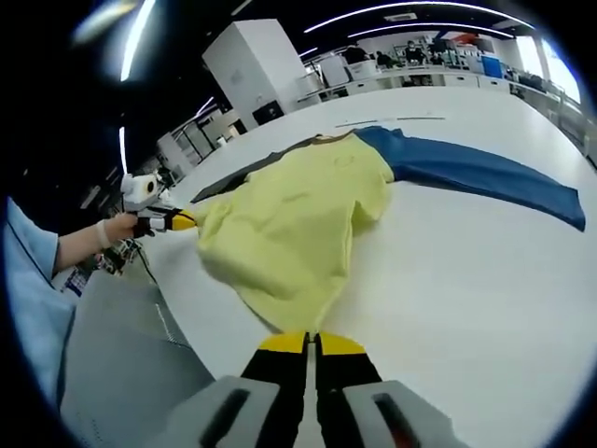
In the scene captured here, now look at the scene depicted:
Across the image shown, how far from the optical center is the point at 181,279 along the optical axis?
27.4cm

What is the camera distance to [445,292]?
0.11 m

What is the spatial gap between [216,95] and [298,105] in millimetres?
1542

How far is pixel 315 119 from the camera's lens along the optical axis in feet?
2.11

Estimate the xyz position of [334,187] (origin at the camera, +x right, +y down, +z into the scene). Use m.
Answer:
(0.033, -0.067, 0.246)

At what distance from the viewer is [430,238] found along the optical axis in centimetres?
14.6

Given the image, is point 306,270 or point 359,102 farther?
point 359,102

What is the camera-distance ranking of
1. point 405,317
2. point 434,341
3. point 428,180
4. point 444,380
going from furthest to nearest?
point 428,180 > point 405,317 > point 434,341 > point 444,380

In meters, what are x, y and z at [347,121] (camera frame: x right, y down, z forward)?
(0.108, -0.327, 0.471)

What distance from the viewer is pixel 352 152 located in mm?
302

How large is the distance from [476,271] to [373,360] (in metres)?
0.10

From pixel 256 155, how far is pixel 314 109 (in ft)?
1.65

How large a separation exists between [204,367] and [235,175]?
0.51 meters

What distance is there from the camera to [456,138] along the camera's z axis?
0.746 feet

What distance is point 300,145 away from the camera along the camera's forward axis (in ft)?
1.44

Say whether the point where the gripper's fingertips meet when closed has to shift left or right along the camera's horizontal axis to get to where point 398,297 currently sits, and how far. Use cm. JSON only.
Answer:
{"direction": "right", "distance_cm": 5.4}

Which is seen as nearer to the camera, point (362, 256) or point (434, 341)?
point (434, 341)

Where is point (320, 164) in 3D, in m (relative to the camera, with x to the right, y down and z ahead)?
(0.020, -0.126, 0.316)

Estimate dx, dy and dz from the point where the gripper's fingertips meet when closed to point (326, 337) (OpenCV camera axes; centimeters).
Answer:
(-0.1, -0.2, -3.1)

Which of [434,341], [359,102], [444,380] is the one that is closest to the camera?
[444,380]

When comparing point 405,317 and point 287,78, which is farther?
point 287,78

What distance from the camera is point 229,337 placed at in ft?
0.53

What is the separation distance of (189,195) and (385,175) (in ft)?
2.45

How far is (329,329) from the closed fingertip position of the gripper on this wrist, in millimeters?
12

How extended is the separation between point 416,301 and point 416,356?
0.04 metres

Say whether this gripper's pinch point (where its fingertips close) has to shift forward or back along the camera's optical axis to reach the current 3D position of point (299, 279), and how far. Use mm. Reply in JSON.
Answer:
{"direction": "forward", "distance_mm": 36}

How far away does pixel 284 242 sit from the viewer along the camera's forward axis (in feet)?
0.66
